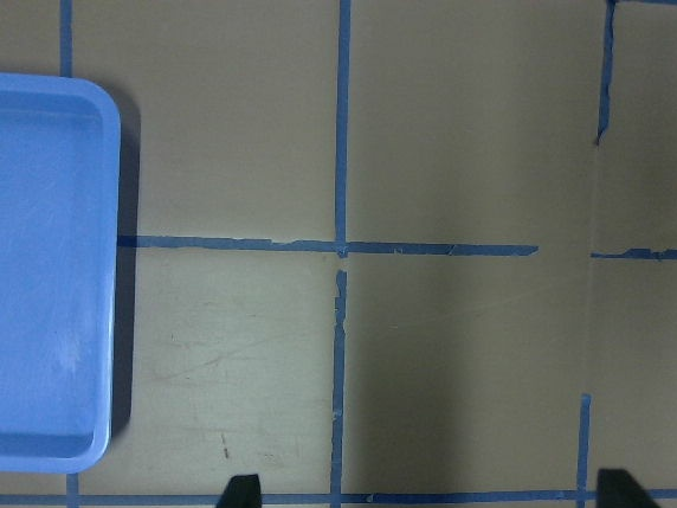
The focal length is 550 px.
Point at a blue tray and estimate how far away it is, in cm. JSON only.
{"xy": [59, 123], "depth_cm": 47.1}
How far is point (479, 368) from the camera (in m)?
0.52
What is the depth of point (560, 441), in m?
0.54
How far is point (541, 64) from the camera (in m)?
0.50
